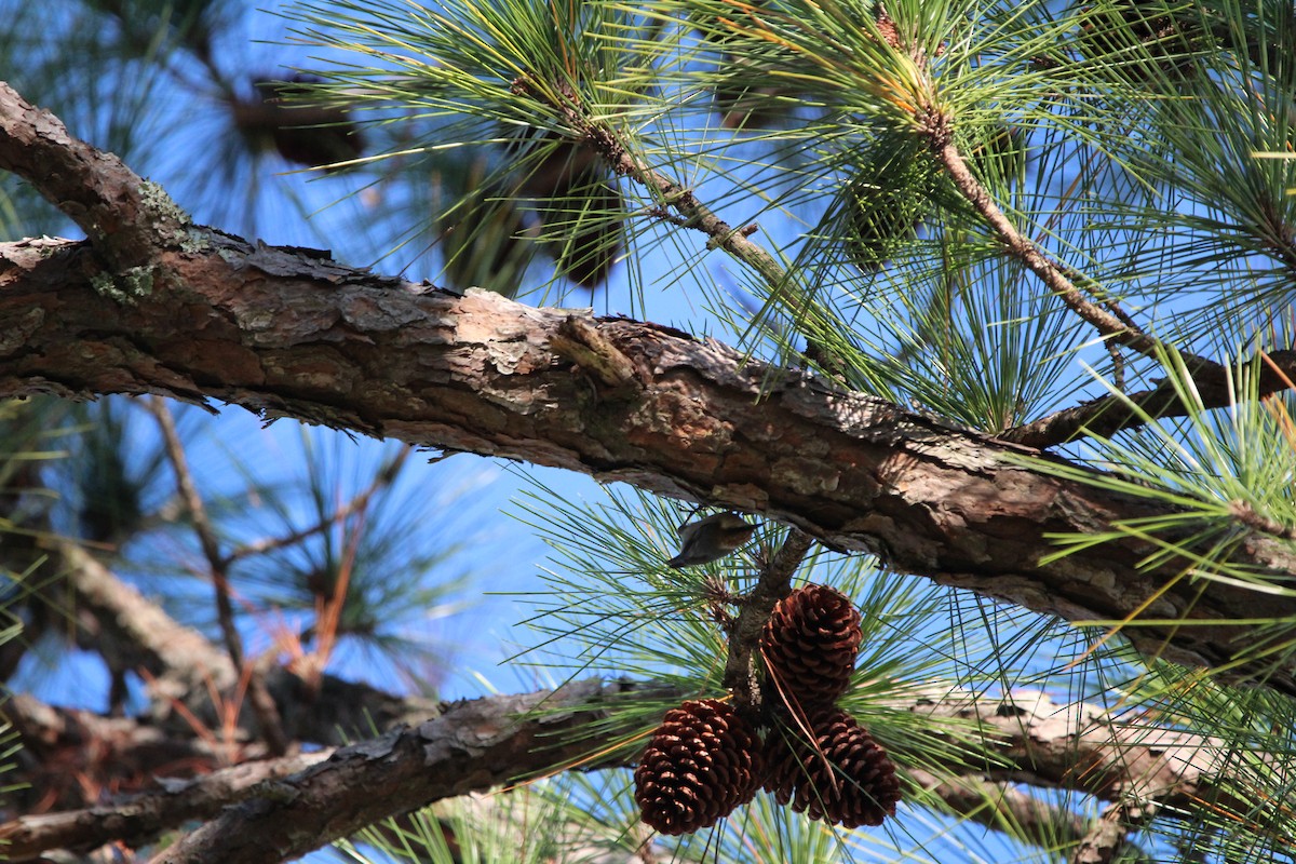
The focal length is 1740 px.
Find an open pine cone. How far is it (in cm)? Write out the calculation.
Location: (832, 772)
Edges: (767, 745), (899, 799)
Size in pixels = √((899 − 767)² + (799 − 745)²) = 143 px
Physical size ≈ 8.7 cm
Distance = focal length × physical size / size in pixels = 1740 × 8.7 / 143 = 105.9 cm
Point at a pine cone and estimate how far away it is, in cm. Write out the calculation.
Location: (698, 767)
Edges: (650, 825), (739, 716)
Size in pixels = √((739 − 650)² + (825 − 716)²) = 141 px
Physical size ≈ 8.5 cm
Distance = focal length × physical size / size in pixels = 1740 × 8.5 / 141 = 104.9 cm
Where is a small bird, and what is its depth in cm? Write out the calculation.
Location: (711, 539)
Edges: (666, 563), (750, 522)
Size in pixels = √((750 − 666)² + (563 − 522)²) = 93 px
Physical size ≈ 5.4 cm
Distance = focal length × physical size / size in pixels = 1740 × 5.4 / 93 = 101.0 cm
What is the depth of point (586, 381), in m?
0.99
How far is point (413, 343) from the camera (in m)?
0.99
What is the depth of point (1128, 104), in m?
1.01
